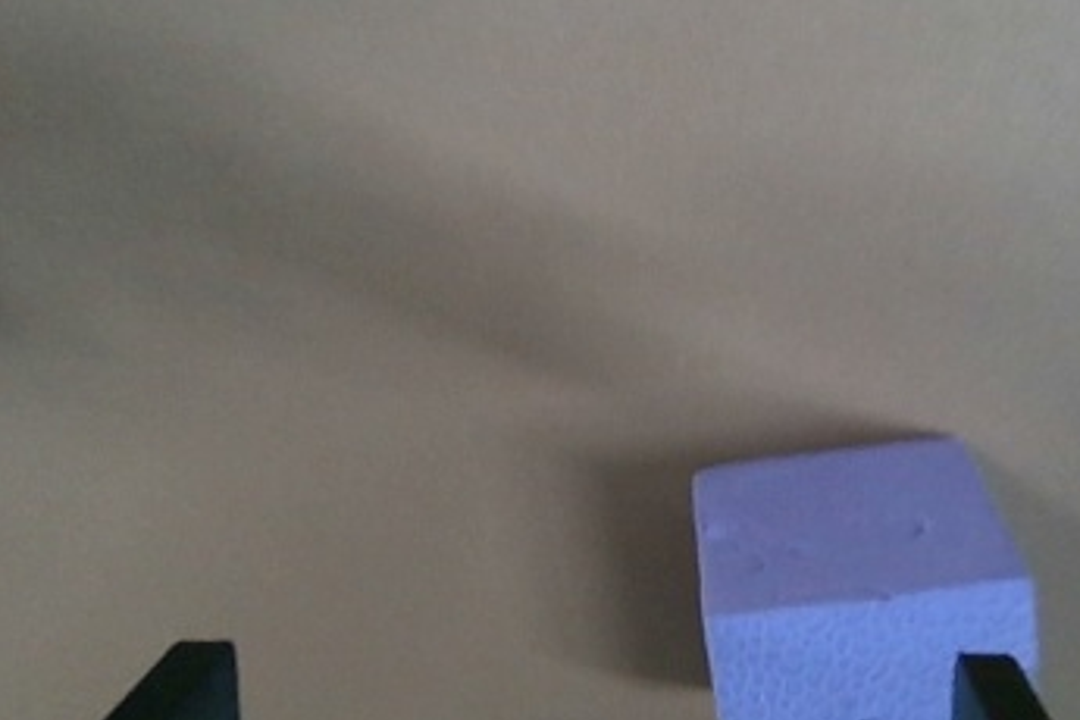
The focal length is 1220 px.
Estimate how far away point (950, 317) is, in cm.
25.7
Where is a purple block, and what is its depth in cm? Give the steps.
Pixel: (856, 568)
Endpoints: (715, 678), (1034, 634)
Size in pixels = √((1034 − 715)² + (678 − 634)²) = 322 px
Actual size ≈ 5.6 cm
Distance from the camera = focal length × actual size ÷ size in pixels = 1220 × 5.6 ÷ 322 = 21.2 cm
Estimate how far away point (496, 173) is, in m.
0.249
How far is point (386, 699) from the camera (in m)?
0.284
